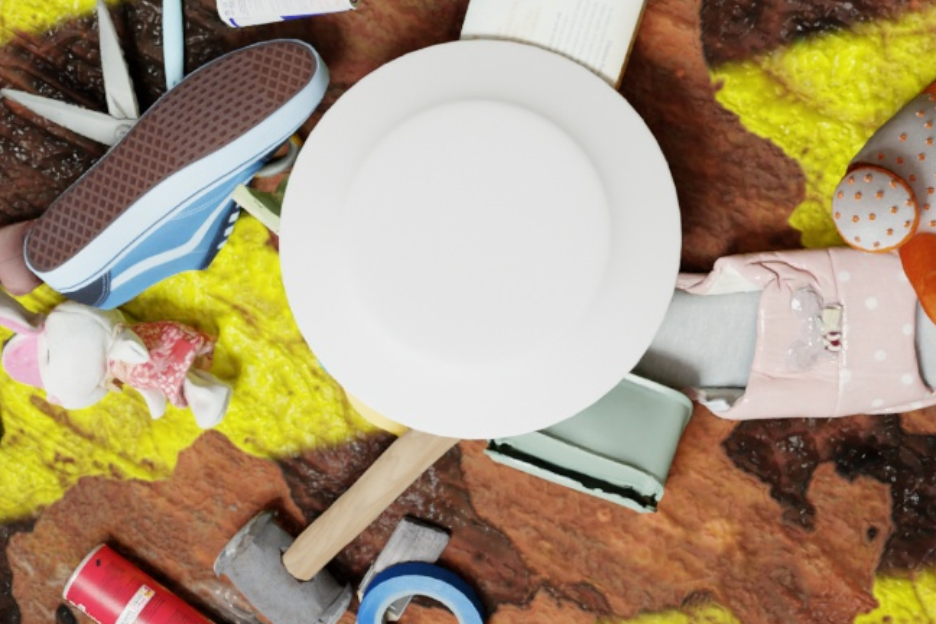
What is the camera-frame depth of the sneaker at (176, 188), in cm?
91.0
